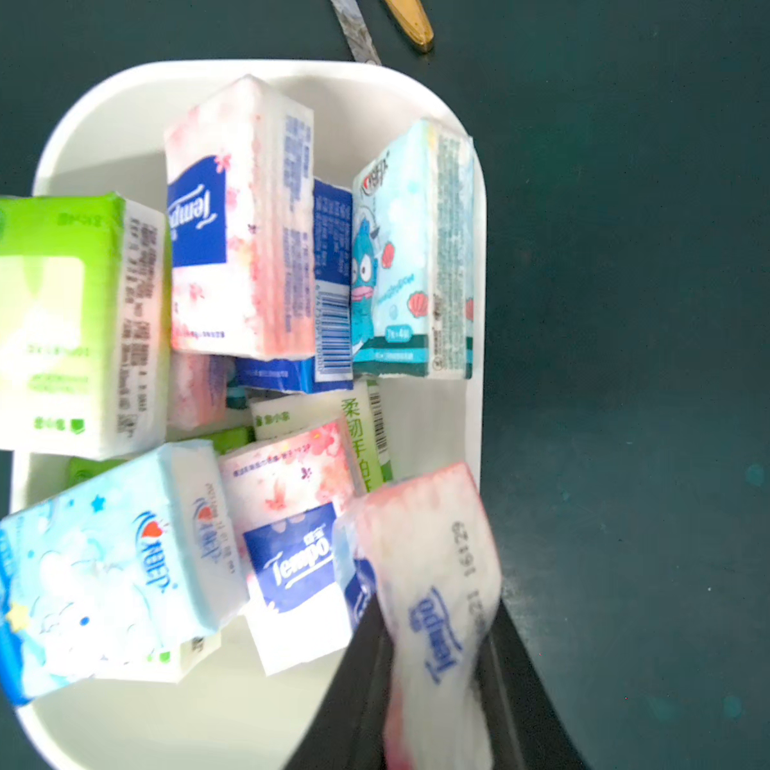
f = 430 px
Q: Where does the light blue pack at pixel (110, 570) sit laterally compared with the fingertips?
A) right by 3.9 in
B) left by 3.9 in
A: B
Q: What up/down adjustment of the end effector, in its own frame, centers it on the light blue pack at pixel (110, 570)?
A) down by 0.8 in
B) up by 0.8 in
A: A
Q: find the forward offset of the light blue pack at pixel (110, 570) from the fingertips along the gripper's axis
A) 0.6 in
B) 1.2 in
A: B
